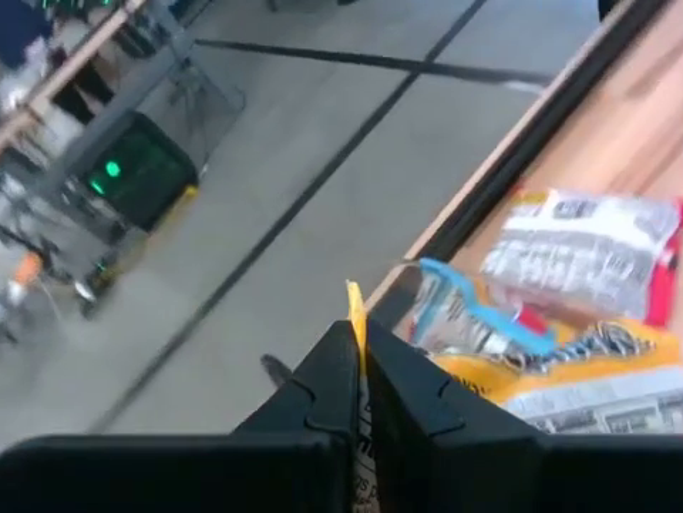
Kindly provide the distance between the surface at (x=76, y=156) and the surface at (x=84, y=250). approx. 0.74 meters
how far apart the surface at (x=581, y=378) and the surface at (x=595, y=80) approx. 0.37 meters
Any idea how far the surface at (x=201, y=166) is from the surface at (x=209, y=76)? approx. 0.74 meters
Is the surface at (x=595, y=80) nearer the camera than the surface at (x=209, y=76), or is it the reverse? the surface at (x=595, y=80)
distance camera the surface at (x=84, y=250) approx. 3.01 meters
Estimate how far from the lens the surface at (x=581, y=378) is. approx. 0.22 meters
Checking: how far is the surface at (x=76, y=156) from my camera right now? approx. 2.54 meters
